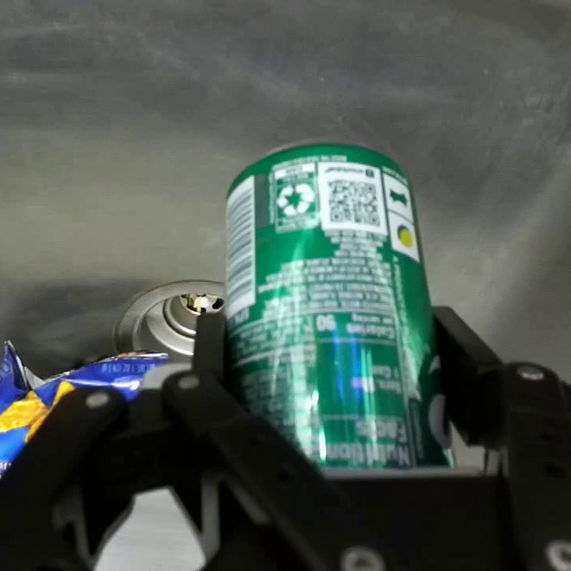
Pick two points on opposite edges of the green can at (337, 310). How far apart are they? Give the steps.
Physical span ~ 5.2 cm
Edge pixels: (228, 325), (429, 298)
Span in the image = sqrt((429 - 228)**2 + (325 - 298)**2) = 203 px
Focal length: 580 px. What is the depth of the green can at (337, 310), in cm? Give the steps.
Depth = focal length * physical span / span in the image = 580 * 5.2 / 203 = 14.9 cm
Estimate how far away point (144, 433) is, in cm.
11.5
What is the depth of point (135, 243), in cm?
32.1
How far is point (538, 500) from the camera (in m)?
0.079
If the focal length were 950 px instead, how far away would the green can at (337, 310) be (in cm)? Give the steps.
Depth = focal length * physical span / span in the image = 950 * 5.2 / 203 = 24.3 cm
